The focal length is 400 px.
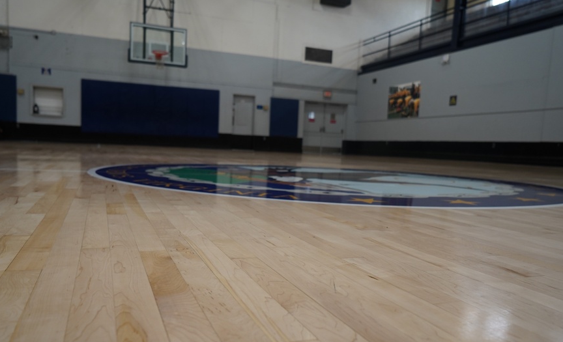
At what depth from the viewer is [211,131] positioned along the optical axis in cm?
1264

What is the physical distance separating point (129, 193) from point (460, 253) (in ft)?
6.54

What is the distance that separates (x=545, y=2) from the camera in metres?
9.12

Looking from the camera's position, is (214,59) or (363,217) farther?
(214,59)

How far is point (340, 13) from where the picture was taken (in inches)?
531

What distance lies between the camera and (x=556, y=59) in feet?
26.3

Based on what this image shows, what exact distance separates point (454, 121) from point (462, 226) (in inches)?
363

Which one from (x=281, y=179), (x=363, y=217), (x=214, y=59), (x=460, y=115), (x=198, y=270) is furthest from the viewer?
(x=214, y=59)

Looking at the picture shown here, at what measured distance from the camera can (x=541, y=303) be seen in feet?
3.31

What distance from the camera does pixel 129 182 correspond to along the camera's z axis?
317 centimetres

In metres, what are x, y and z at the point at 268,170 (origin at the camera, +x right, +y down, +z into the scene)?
(-0.17, -0.01, 5.05)

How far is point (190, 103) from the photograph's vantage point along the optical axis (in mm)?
12334

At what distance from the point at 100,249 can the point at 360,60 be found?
45.4 feet

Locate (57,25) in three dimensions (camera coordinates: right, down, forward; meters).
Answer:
(-6.17, -4.02, 10.91)

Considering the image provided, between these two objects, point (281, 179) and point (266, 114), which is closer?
point (281, 179)

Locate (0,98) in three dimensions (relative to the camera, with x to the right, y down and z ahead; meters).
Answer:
(-7.64, -1.97, 10.71)

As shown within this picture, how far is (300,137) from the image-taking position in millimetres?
13630

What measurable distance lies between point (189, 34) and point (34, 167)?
8995 mm

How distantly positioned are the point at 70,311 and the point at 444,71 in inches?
442

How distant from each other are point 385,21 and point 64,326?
14924mm

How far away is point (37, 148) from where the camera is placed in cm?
819

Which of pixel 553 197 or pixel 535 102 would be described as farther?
pixel 535 102

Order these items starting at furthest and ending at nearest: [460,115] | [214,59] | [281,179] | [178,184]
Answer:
[214,59], [460,115], [281,179], [178,184]
